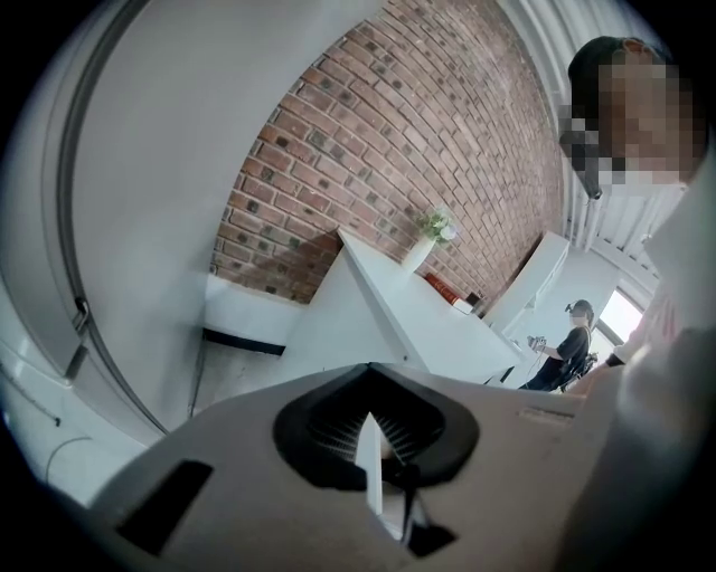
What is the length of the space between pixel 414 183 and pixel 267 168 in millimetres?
558

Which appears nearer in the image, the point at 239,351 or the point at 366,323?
the point at 366,323

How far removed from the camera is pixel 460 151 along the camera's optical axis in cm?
60.0

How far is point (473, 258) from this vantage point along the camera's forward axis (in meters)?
1.050

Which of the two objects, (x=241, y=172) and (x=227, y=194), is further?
(x=241, y=172)

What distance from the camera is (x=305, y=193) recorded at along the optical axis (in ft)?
1.758

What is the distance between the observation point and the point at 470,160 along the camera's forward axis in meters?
0.638

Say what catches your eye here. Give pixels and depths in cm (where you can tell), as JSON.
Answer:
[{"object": "white counter", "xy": [379, 314]}, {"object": "brick wall", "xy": [370, 167], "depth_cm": 55.0}, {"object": "flower vase", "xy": [430, 236], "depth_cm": 66.1}]

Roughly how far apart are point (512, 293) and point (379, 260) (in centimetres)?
163.3

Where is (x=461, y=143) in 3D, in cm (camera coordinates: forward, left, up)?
(57.9, -45.0, 64.3)

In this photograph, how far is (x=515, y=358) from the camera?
75.5 cm

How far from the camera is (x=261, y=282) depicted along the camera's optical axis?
25.94 inches

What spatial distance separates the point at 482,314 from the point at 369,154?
1909 mm

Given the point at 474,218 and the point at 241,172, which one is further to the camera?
the point at 474,218

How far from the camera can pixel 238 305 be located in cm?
63.9

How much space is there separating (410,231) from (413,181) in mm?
226

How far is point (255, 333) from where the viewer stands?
729 mm

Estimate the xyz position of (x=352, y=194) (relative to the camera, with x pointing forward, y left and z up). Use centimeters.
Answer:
(59.1, 3.7, 33.2)
